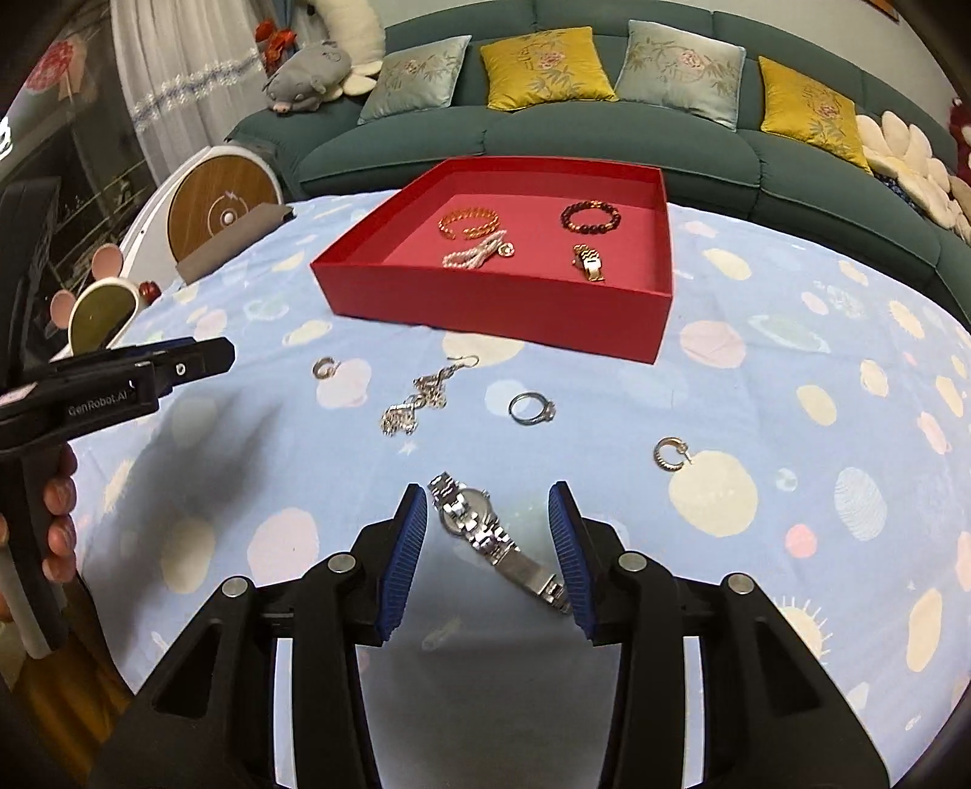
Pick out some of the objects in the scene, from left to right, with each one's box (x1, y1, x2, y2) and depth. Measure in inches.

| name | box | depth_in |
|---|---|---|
| red box | [311, 156, 672, 363] | 7.0 |
| silver dangling earring | [380, 355, 479, 436] | 8.1 |
| silver wristwatch | [428, 473, 570, 614] | 6.2 |
| gold bracelet | [438, 207, 501, 240] | 13.0 |

